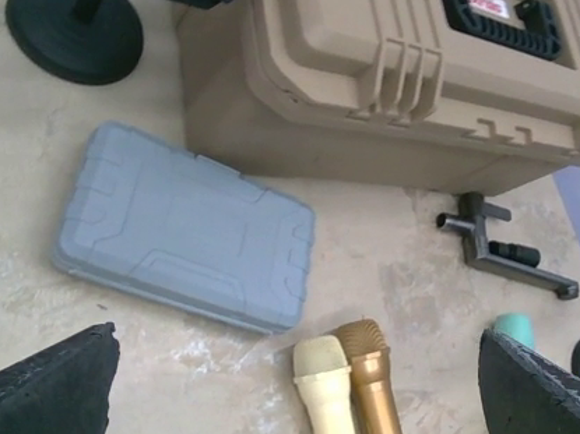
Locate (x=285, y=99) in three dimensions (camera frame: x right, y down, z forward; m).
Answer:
(-0.002, -0.076, 0.394)

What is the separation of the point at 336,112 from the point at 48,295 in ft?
0.799

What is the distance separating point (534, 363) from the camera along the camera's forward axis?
4.39 inches

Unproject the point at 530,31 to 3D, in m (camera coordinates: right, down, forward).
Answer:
(0.218, -0.168, 0.535)

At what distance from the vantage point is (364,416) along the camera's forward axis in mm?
514

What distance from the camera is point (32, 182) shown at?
46.5 centimetres

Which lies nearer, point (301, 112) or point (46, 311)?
point (301, 112)

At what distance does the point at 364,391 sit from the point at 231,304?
0.481ft

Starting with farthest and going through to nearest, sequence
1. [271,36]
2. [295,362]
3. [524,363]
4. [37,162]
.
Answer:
[295,362]
[37,162]
[271,36]
[524,363]

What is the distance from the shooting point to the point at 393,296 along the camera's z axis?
61.1 centimetres

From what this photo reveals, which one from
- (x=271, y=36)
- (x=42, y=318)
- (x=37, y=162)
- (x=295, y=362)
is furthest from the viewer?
(x=295, y=362)

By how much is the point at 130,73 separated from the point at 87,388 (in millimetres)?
455

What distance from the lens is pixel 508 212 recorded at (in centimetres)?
73.0

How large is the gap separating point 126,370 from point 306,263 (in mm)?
166

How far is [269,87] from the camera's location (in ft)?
1.286

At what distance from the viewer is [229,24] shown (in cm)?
46.0

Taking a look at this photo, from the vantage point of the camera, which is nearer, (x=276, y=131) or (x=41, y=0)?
(x=276, y=131)

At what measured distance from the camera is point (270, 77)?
38.5 cm

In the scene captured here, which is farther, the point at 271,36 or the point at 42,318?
the point at 42,318

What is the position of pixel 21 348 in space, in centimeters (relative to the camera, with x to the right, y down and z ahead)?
(-18.3, 9.0, 42.0)

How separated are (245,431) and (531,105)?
357 millimetres

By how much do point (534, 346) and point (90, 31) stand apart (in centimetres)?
58.7

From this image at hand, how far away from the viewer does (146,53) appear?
1.832 ft
